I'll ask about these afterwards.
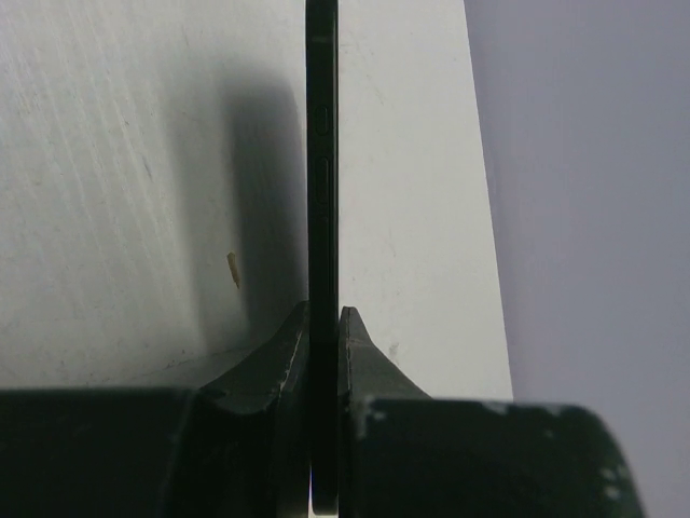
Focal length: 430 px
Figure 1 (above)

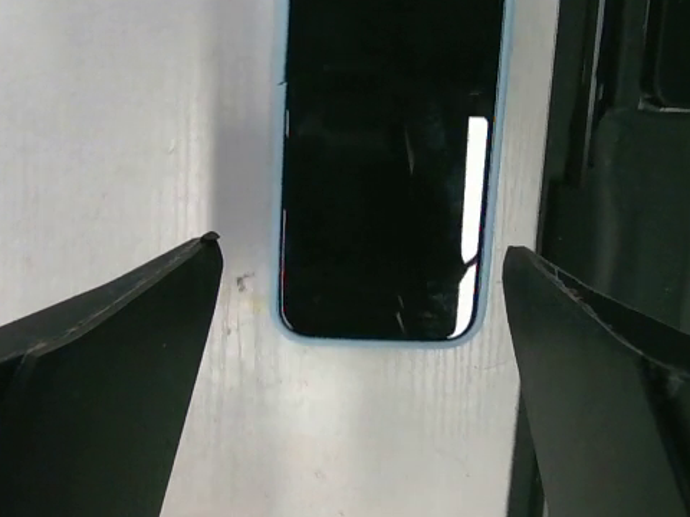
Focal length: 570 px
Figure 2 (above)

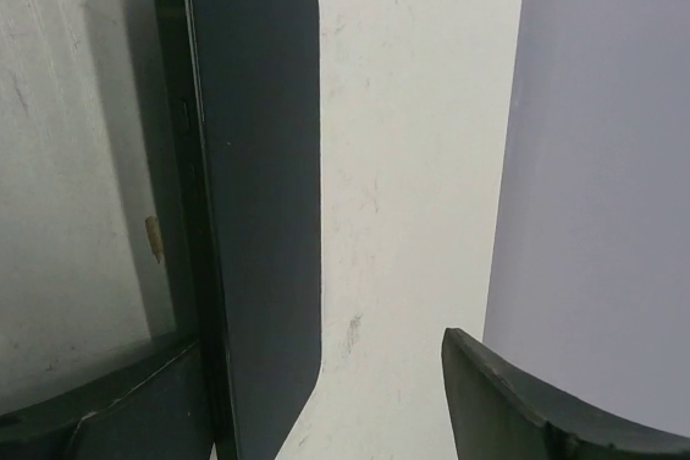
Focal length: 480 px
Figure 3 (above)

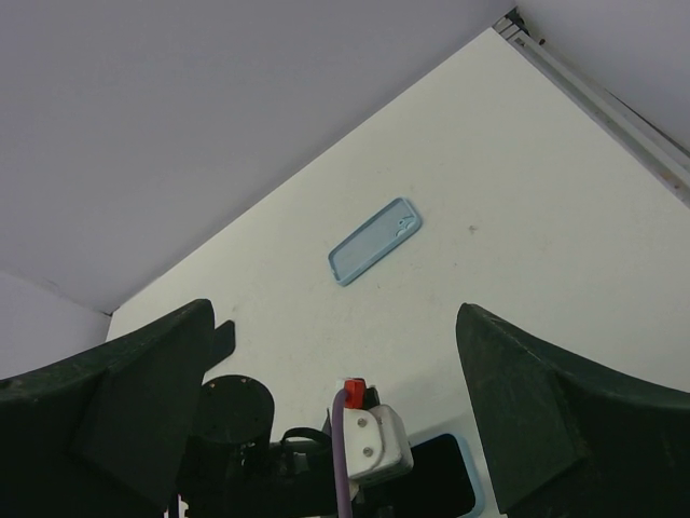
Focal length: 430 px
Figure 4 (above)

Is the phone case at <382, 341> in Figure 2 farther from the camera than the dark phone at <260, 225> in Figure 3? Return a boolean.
true
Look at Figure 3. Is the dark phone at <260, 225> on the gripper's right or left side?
left
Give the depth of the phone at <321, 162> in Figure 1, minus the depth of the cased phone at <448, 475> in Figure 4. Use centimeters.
-29.1 centimetres
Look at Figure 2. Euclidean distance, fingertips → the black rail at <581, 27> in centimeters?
12.1 centimetres
